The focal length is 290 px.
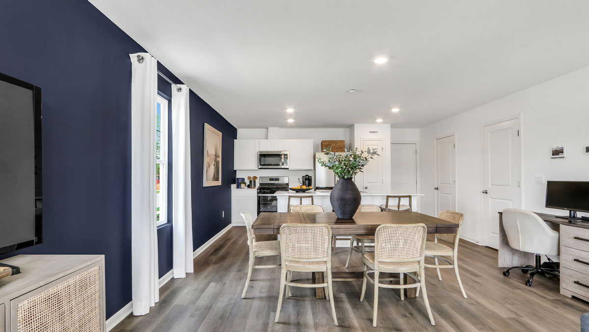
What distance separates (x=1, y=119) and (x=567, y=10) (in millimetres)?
3386

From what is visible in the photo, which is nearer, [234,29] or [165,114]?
[234,29]

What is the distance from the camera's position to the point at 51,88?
1660 millimetres

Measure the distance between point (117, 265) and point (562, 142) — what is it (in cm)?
490

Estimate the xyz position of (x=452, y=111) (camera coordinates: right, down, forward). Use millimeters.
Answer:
(2944, -1007, 5320)

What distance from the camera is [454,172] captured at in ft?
18.6

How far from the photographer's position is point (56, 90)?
5.55ft

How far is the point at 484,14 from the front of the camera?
6.79ft

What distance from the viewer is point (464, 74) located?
329 centimetres

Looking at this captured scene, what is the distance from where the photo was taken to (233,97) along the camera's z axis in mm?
4344

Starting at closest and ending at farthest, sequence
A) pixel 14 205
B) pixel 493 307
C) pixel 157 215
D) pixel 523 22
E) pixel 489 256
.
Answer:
pixel 14 205
pixel 523 22
pixel 493 307
pixel 157 215
pixel 489 256

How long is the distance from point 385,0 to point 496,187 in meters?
3.95

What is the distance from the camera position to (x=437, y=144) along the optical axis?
6344mm

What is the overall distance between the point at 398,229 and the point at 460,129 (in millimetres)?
4133

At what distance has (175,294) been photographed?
288 cm

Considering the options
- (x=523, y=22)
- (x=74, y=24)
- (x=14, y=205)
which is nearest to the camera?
(x=14, y=205)

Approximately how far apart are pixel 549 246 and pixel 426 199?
3.84 metres

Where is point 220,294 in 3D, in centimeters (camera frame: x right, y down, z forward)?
(-75, 129, 288)

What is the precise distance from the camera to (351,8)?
6.57 feet

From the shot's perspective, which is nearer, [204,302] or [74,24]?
[74,24]

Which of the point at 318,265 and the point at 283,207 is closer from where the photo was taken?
the point at 318,265

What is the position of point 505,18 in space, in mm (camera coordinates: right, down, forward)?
(1578, -1096, 2129)

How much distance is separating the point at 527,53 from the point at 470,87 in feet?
3.51
